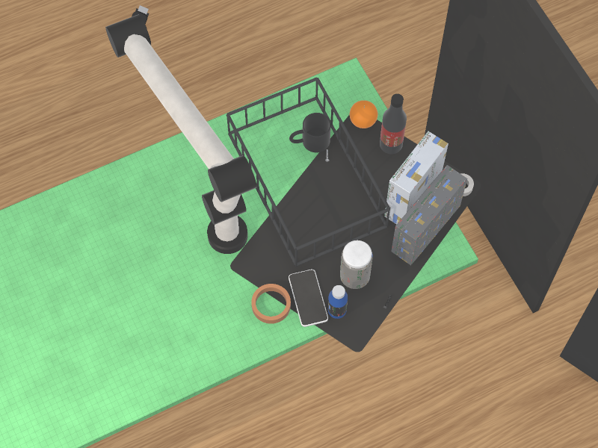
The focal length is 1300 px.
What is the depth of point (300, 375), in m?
3.845
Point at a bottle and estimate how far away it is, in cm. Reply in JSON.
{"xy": [393, 126], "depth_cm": 324.7}
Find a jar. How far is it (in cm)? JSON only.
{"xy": [356, 264], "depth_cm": 309.1}
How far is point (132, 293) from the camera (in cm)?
321.1
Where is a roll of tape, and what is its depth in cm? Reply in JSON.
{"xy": [267, 289], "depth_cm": 320.1}
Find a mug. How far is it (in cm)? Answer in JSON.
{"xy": [314, 133], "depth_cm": 339.7}
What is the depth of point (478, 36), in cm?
341.2
